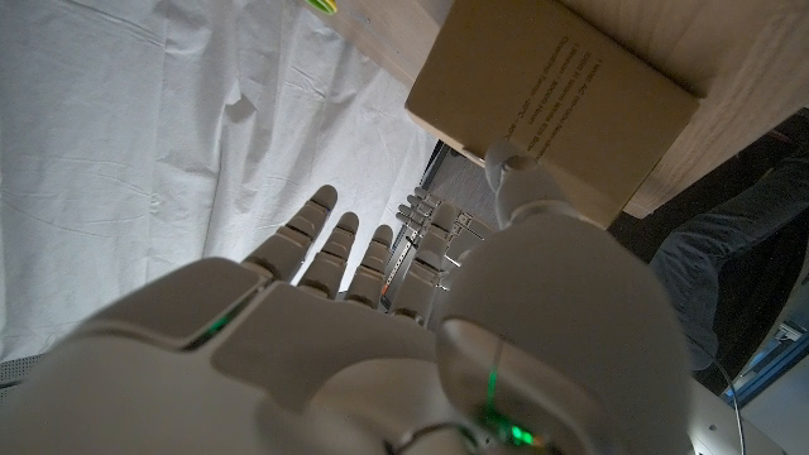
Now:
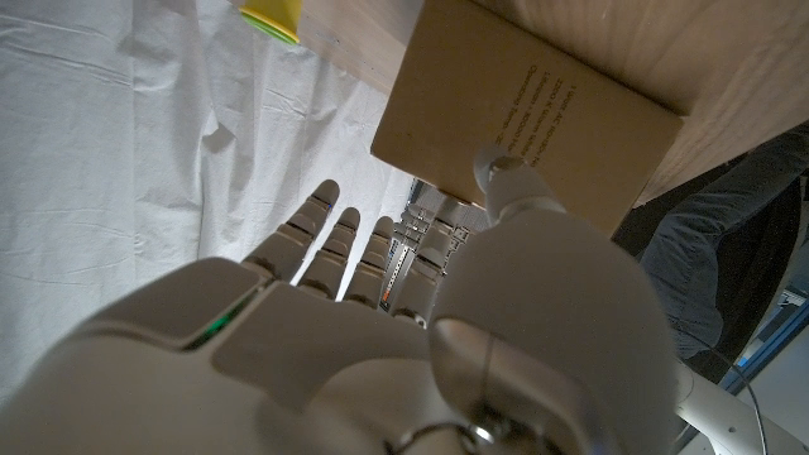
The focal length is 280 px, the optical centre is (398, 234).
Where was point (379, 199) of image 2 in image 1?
[389, 189]
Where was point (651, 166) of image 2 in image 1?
[666, 142]
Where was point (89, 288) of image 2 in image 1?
[104, 241]
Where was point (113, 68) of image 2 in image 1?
[147, 28]
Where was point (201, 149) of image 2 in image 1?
[223, 117]
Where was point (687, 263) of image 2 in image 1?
[688, 283]
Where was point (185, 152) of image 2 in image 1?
[207, 118]
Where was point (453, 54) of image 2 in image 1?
[491, 20]
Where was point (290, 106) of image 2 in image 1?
[311, 86]
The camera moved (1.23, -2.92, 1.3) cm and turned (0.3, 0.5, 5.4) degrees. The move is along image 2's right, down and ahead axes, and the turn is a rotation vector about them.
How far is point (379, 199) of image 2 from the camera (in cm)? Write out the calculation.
In image 1: (389, 189)
Lens distortion: small
Without the rotation = (389, 189) rotated by (-0.3, -0.5, -5.4) degrees = (382, 192)
Disparity in y = 192 - 199 = -7 px, too small to triangulate
Depth by eye: about 115.1 cm
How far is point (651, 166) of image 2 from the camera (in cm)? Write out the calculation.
In image 1: (666, 142)
Lens distortion: small
Without the rotation = (666, 142) rotated by (-0.3, -0.5, -5.4) degrees = (651, 120)
Disparity in y = 120 - 166 = -46 px
Pixels from centre = 120 - 234 = -114 px
Depth = (focal length * move down - pixels from centre * move ahead) / disparity = (280 * (-2.92) - (-114) * 1.3) / (-46) = (-817.6 - (-148.2)) / (-46) = -669.4 / (-46) = 14.6 cm
